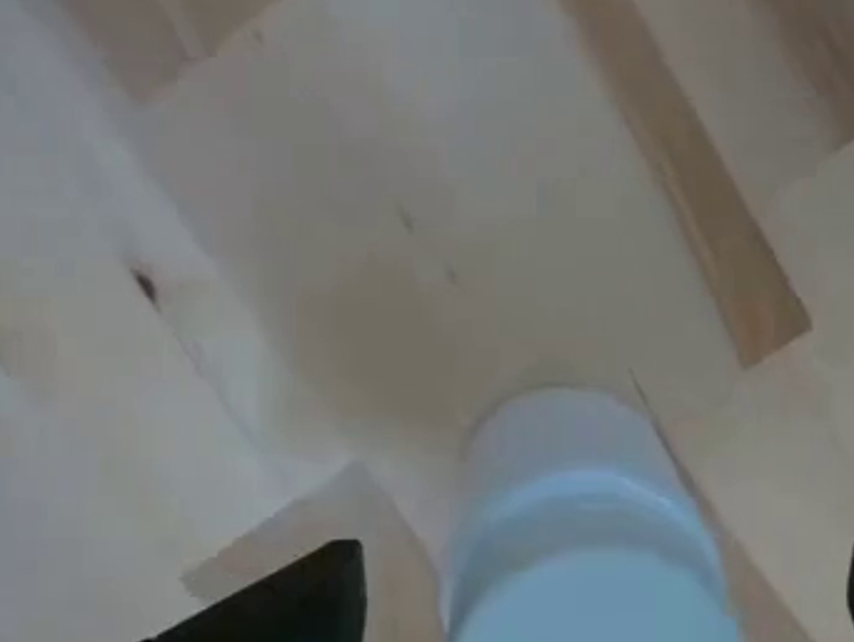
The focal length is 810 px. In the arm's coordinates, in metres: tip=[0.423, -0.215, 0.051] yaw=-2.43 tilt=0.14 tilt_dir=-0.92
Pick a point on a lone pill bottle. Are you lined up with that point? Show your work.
Lone pill bottle: at (590, 598)
Where the gripper would land: (617, 576)
Gap right in the image ≈ -0.005 m
Gap up in the image ≈ 0.005 m (measured in the arm's xy plane; from this camera angle, the point appears below the landing spot)
Image right, in the arm's axes = (cos(yaw), sin(yaw)) = (cos(-2.43), sin(-2.43)) = (-0.757, -0.653)
Image up, in the arm's axes = (-sin(yaw), cos(yaw)) = (0.653, -0.757)
Move = gap right × image right + gap up × image up = -0.005 × (-0.757, -0.653) + 0.005 × (0.653, -0.757) = (0.007, -0.001) m
New position = tip + move = (0.423, -0.215) + (0.007, -0.001) = (0.430, -0.216) m
Distance to move = √(0.007² + (-0.001)²) = 0.007 m
Lined up (within 0.02 m)? 0.007 < 0.02, so yes
